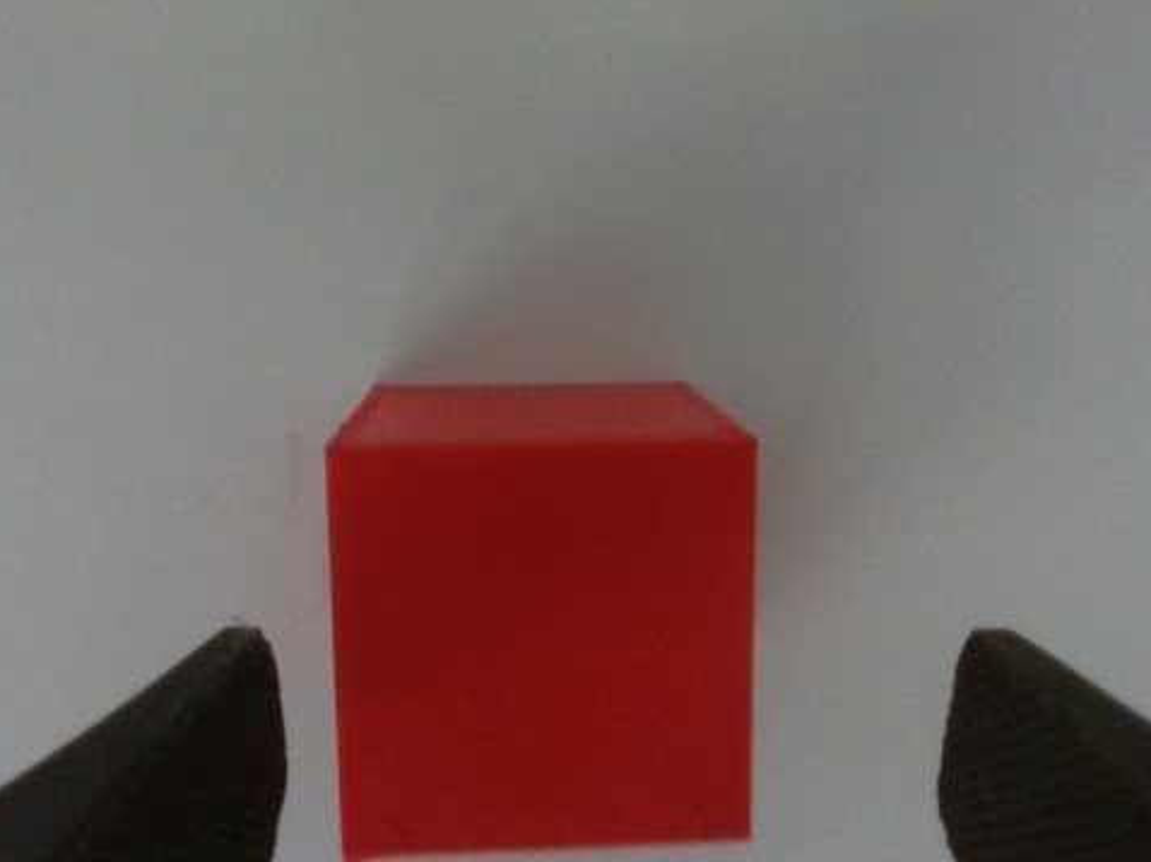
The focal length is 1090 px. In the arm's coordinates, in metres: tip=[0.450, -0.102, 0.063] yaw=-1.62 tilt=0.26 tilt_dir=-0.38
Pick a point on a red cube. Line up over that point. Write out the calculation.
Red cube: at (542, 615)
Spot straight below the gripper: (600, 713)
Gap right in the image ~ -0.007 m
Gap up in the image ~ 0.012 m
Image right, in the arm's axes = (cos(yaw), sin(yaw)) = (cos(-1.62), sin(-1.62)) = (-0.049, -0.999)
Image up, in the arm's axes = (-sin(yaw), cos(yaw)) = (0.999, -0.049)
Move = gap right * image right + gap up * image up = -0.007 * (-0.049, -0.999) + 0.012 * (0.999, -0.049) = (0.012, 0.006) m
Target = tip + move = (0.450, -0.102) + (0.012, 0.006) = (0.462, -0.096) m
Length of the move = sqrt(0.012**2 + 0.006**2) = 0.013 m
Already lined up (within 0.02 m)? 0.013 < 0.02, so yes
